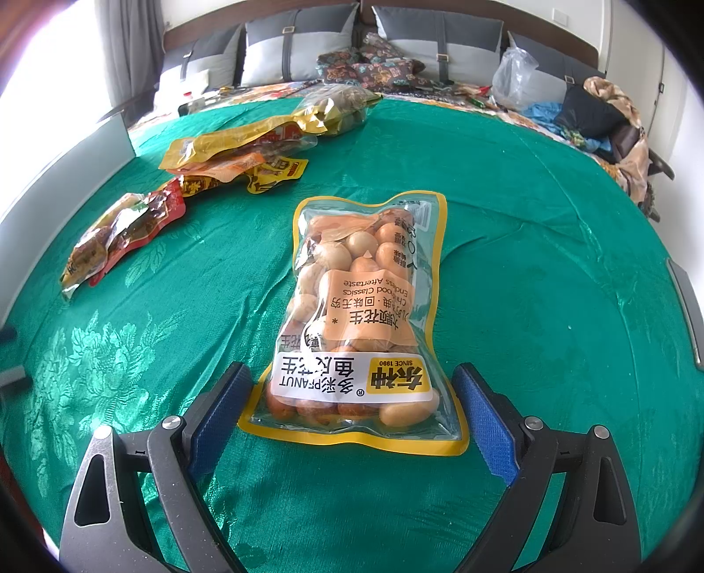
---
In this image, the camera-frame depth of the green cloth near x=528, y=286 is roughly 5.6 in.
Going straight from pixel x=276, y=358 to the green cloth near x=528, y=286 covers 5.9 in.
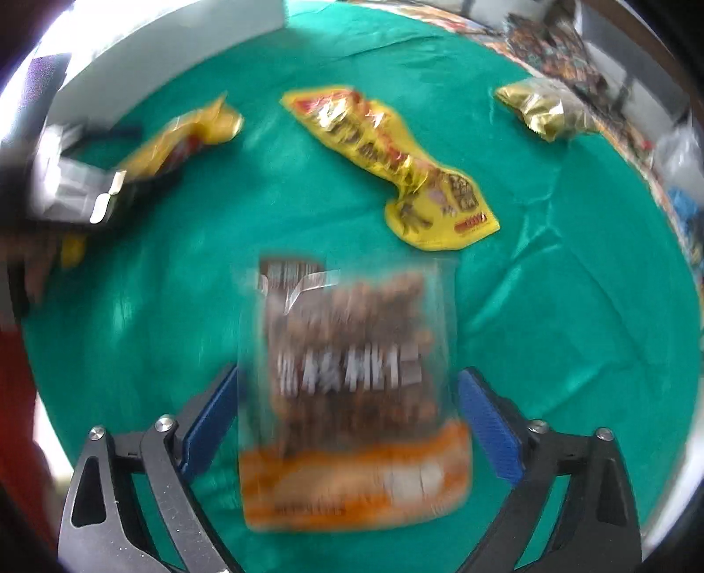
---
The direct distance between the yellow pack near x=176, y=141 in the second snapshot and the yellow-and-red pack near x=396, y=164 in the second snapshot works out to 5.3 in.
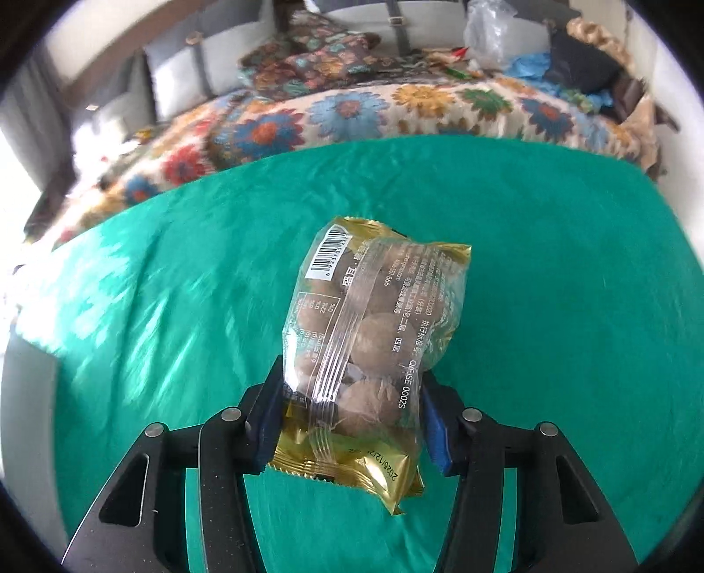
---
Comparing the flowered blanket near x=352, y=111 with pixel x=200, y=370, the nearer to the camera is pixel x=200, y=370.
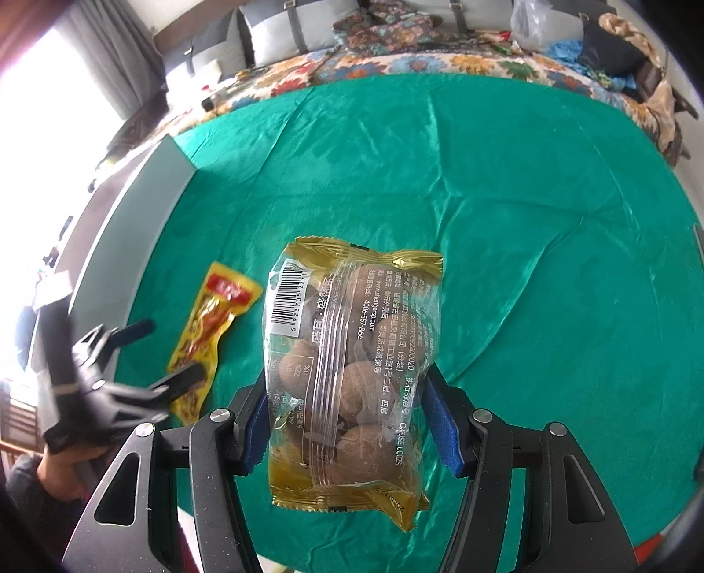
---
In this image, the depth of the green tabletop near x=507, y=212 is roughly 8.3 in.
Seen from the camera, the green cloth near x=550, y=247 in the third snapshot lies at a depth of 6.5 in.
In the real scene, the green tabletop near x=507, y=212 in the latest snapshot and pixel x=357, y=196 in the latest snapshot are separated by 5.7 in, point to point.
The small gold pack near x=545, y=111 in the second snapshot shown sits 6.0 in from the camera.
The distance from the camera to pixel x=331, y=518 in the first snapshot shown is 3.1 in.
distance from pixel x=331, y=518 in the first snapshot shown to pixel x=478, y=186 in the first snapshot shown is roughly 10.1 in
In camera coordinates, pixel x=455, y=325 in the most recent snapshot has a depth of 7.2 in.
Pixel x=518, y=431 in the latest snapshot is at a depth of 2.7 in.
